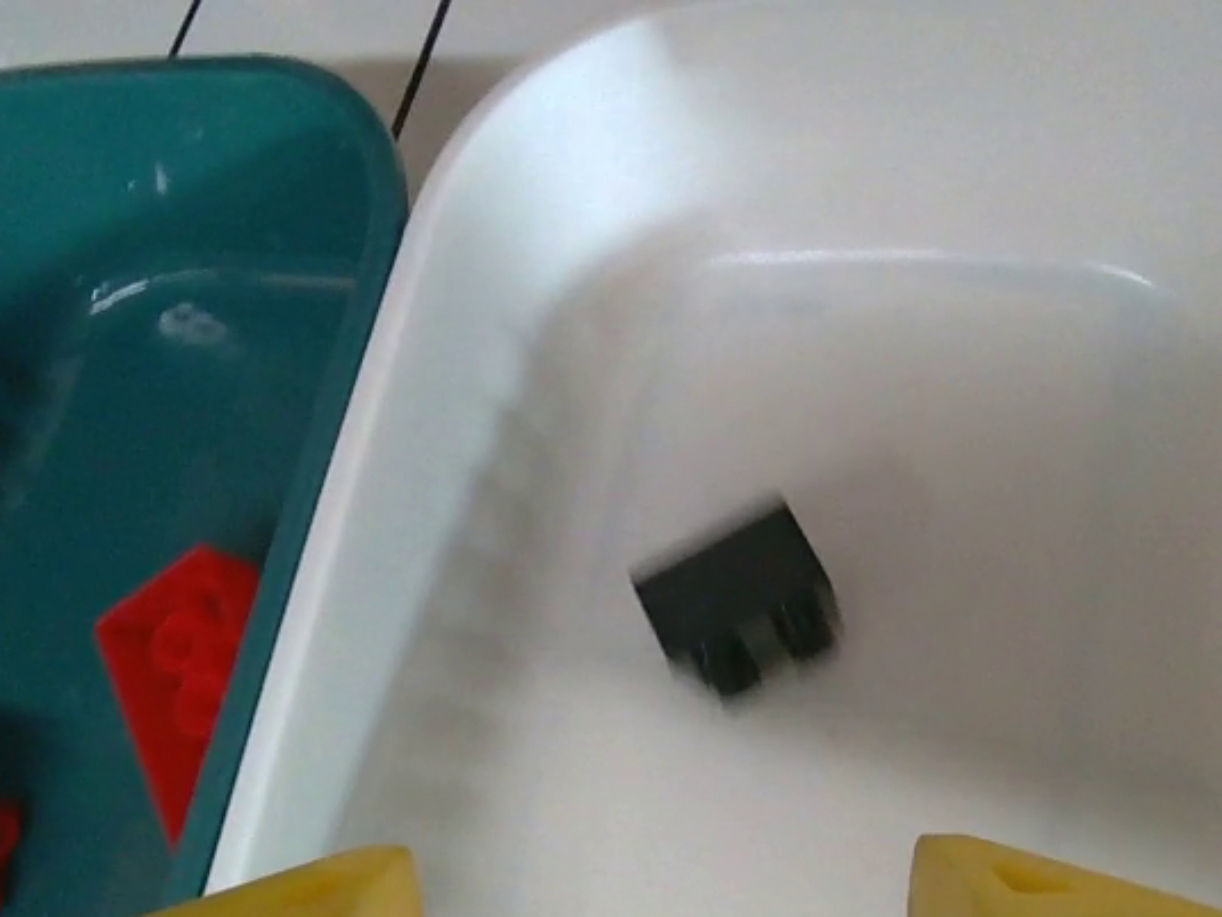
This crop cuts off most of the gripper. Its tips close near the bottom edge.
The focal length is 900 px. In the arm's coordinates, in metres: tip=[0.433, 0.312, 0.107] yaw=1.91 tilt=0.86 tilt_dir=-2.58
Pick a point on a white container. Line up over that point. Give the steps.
White container: at (997, 283)
Spot straight below the gripper: (775, 896)
Gap right in the image ≈ 0.057 m
Gap up in the image ≈ 0.121 m
Image right, in the arm's axes = (cos(yaw), sin(yaw)) = (cos(1.91), sin(1.91)) = (-0.333, 0.943)
Image up, in the arm's axes = (-sin(yaw), cos(yaw)) = (-0.943, -0.333)
Move = gap right * image right + gap up * image up = 0.057 * (-0.333, 0.943) + 0.121 * (-0.943, -0.333) = (-0.133, 0.013) m
Goal = tip + move = (0.433, 0.312) + (-0.133, 0.013) = (0.300, 0.325) m
Length of the move = sqrt((-0.133)^2 + 0.013^2) = 0.134 m
Lined up before the move (within 0.02 m)? 0.134 >= 0.02, so no
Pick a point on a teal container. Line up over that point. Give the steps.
Teal container: at (151, 245)
Spot straight below the gripper: (775, 896)
Gap right in the image ≈ -0.155 m
Gap up in the image ≈ 0.169 m
Image right, in the arm's axes = (cos(yaw), sin(yaw)) = (cos(1.91), sin(1.91)) = (-0.333, 0.943)
Image up, in the arm's axes = (-sin(yaw), cos(yaw)) = (-0.943, -0.333)
Move = gap right * image right + gap up * image up = -0.155 * (-0.333, 0.943) + 0.169 * (-0.943, -0.333) = (-0.108, -0.202) m
Goal = tip + move = (0.433, 0.312) + (-0.108, -0.202) = (0.325, 0.110) m
Length of the move = sqrt((-0.108)^2 + (-0.202)^2) = 0.229 m
Lined up before the move (within 0.02 m)? 0.229 >= 0.02, so no
